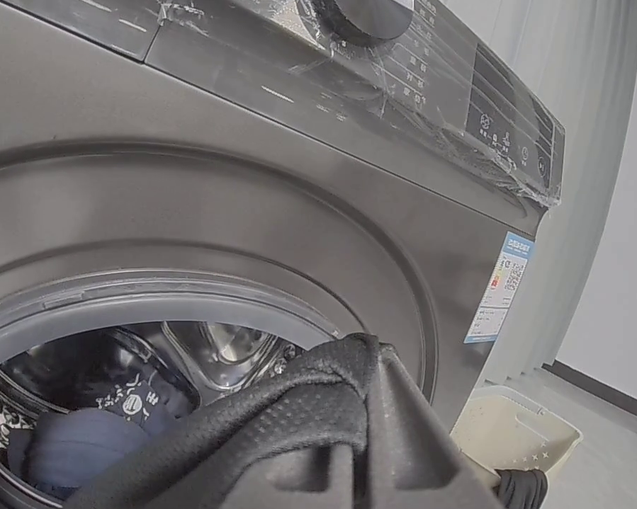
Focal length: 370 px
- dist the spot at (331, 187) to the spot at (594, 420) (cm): 212.0
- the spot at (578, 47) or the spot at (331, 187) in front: spot at (331, 187)
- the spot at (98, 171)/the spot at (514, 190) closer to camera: spot at (98, 171)
